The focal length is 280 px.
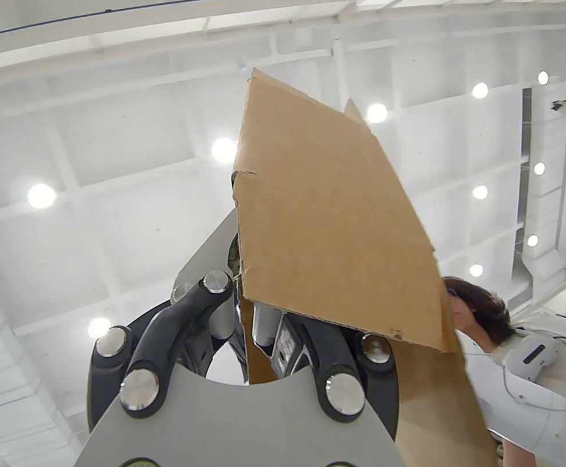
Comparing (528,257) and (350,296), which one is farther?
(528,257)

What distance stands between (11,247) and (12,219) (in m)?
0.390

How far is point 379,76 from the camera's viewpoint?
402.2cm

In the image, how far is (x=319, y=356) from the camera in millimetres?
73

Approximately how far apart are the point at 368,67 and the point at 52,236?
5.101m

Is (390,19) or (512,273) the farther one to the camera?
(512,273)

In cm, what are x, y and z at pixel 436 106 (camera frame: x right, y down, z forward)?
(251.5, -206.6, 456.3)

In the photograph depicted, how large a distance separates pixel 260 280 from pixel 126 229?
414.8 cm

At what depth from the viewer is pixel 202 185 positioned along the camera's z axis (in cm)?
371.6

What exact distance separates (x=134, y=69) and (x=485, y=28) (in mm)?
5778

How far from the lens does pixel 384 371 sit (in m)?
0.077

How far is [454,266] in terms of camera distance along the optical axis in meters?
5.989

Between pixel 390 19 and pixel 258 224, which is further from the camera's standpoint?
pixel 390 19

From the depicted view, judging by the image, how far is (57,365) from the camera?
383.1 centimetres

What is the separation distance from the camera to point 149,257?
12.413ft

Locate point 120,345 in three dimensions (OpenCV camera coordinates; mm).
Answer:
(-45, 31, 72)

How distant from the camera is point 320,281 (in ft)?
0.272
